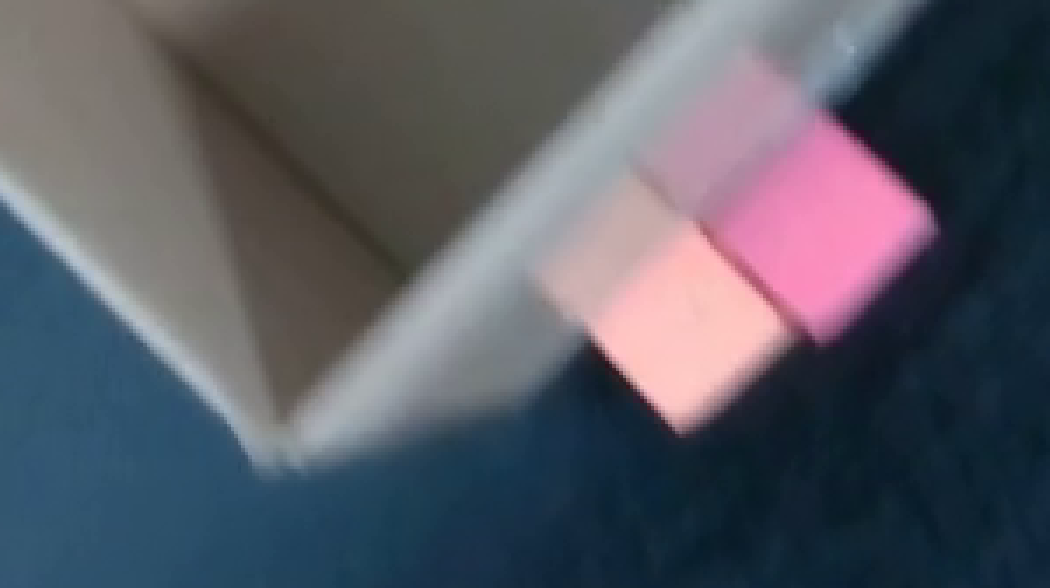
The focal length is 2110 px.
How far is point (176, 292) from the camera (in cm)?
38.7
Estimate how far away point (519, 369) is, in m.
0.475
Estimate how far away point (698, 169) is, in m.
0.450
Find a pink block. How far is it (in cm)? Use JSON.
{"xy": [824, 225], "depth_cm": 48.3}
